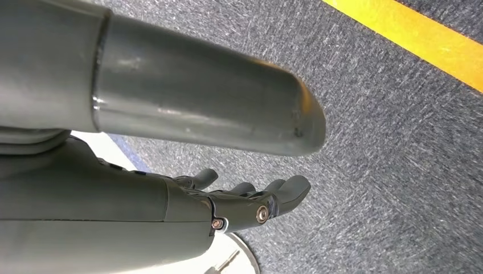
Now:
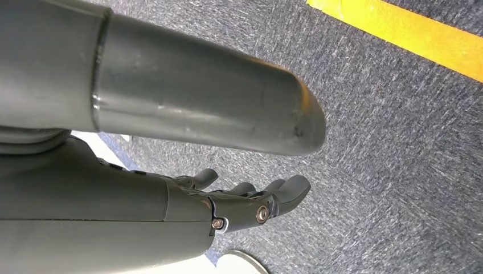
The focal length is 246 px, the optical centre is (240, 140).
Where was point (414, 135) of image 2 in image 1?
[394, 126]
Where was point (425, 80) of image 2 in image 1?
[409, 74]
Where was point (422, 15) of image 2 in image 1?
[412, 9]
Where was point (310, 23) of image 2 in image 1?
[303, 7]
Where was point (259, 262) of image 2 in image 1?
[241, 239]
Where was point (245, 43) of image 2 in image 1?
[238, 23]
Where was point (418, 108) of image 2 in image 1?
[399, 101]
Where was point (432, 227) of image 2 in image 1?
[401, 212]
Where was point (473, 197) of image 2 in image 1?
[439, 187]
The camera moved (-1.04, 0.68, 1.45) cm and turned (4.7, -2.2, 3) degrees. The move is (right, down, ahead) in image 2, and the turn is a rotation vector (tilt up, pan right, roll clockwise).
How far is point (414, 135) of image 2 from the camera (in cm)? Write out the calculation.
Same point in image 1: (394, 126)
Lens distortion: small
Corrected for the turn = (394, 126) rotated by (-4.7, 2.2, -3) degrees = (407, 138)
Parallax in x = 407 - 414 = -7 px, too small to triangulate
Depth by eye: about 59.2 cm
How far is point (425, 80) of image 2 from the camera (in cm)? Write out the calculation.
Same point in image 1: (409, 74)
Lens distortion: small
Corrected for the turn = (409, 74) rotated by (-4.7, 2.2, -3) degrees = (416, 85)
Parallax in x = 416 - 425 = -9 px, too small to triangulate
Depth by eye: about 55.2 cm
